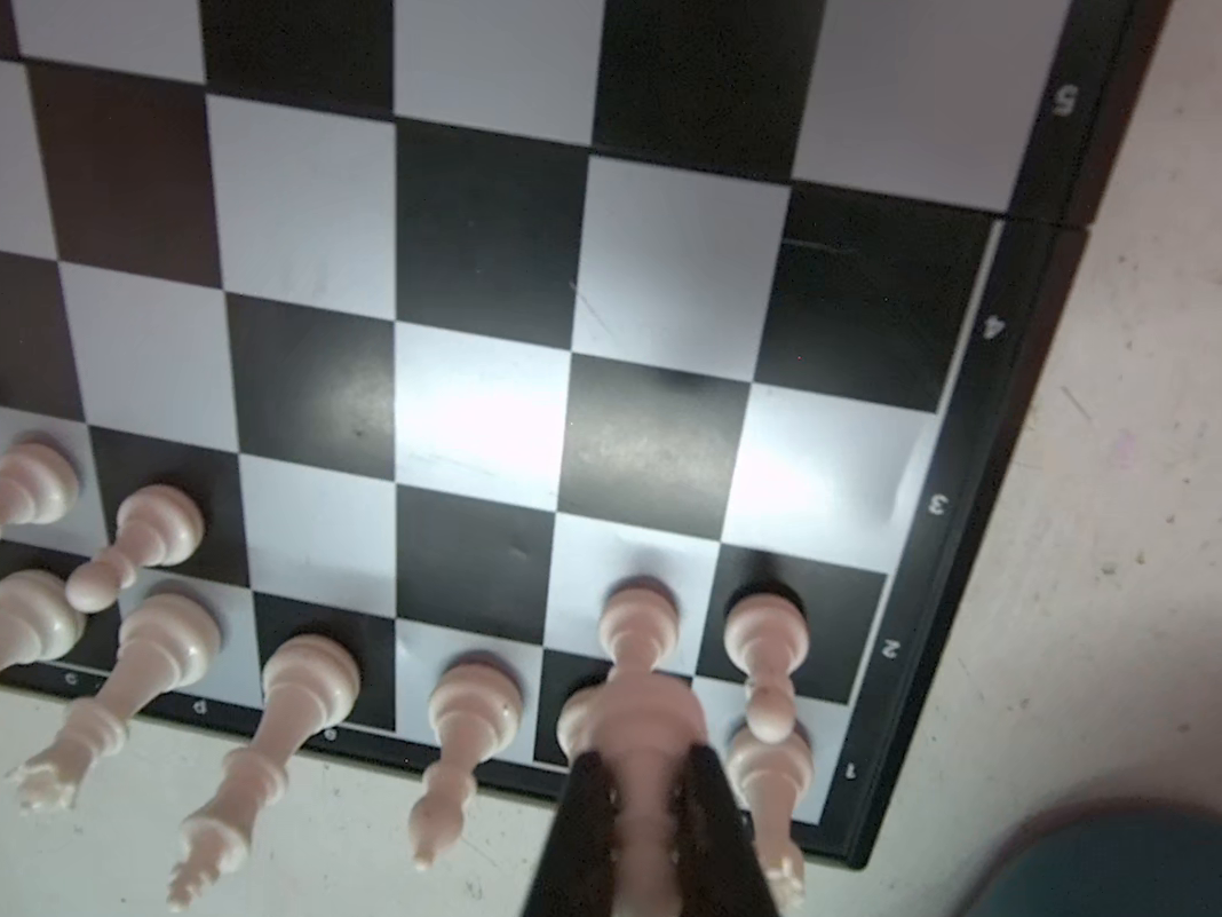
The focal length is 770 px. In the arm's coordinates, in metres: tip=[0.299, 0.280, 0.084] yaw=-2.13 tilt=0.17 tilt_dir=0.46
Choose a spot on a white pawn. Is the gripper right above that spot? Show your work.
White pawn: at (645, 868)
Spot straight below the gripper: (669, 524)
Offset right in the picture ≈ 0.004 m
Offset up in the picture ≈ 0.005 m (measured parallel to the ground, though from here the point appears below the landing spot)
Picture right, in the arm's axes = (cos(yaw), sin(yaw)) = (cos(-2.13), sin(-2.13)) = (-0.531, -0.848)
Picture up, in the arm's axes = (-sin(yaw), cos(yaw)) = (0.848, -0.531)
Move = offset right × picture right + offset up × picture up = 0.004 × (-0.531, -0.848) + 0.005 × (0.848, -0.531) = (0.002, -0.006) m
Goal = tip + move = (0.299, 0.280) + (0.002, -0.006) = (0.301, 0.274) m
Length of the move = √(0.002² + (-0.006)²) = 0.006 m
Lined up (within 0.02 m)? 0.006 < 0.02, so yes
